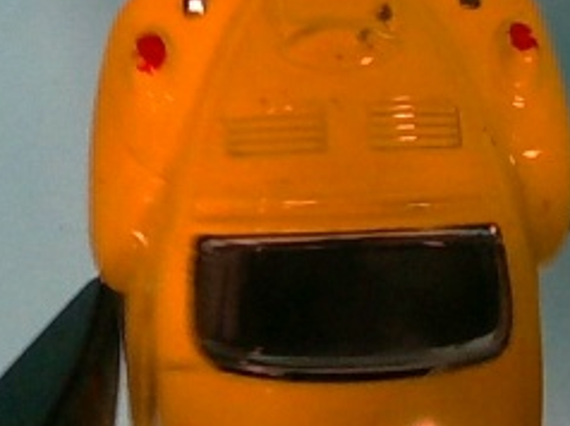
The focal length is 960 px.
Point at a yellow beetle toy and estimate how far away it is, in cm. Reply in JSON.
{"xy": [329, 285], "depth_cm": 7.9}
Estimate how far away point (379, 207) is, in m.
0.081
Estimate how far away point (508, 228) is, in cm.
8.1
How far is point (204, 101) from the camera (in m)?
0.085
